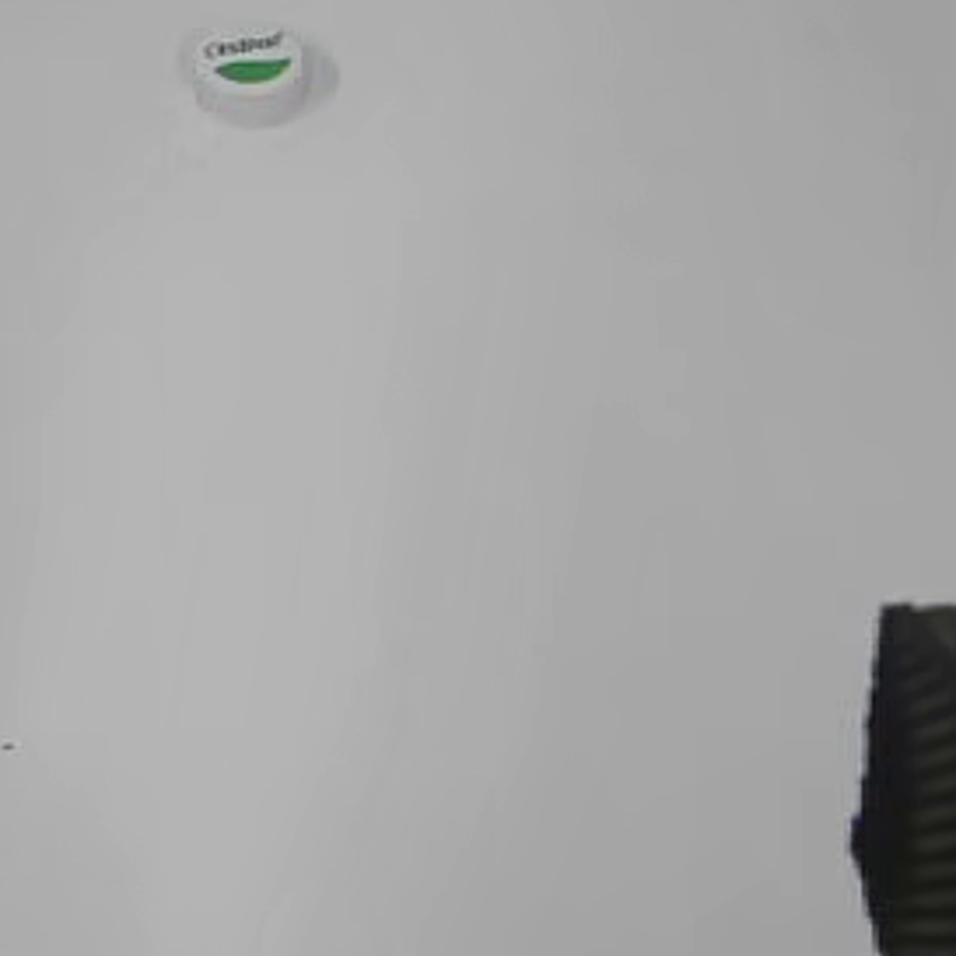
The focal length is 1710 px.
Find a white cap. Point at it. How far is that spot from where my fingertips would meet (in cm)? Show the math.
Where the fingertips would meet: at (436, 744), depth ~ 12.1 cm
White cap: at (253, 71), depth ~ 46.2 cm
Forward = object depth - fingertip depth = 46.2 - 12.1 = 34.1 cm
Right of the fingertips ~ -5.2 cm
Down from the fingertips ~ -10.9 cm
Total distance = sqrt(forward**2 + right**2 + down**2) = sqrt(34.1**2 + (-5.2)**2 + (-10.9)**2) = 36.2 cm
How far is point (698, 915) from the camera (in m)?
0.347
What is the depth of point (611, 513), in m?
0.401
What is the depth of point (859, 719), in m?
0.375
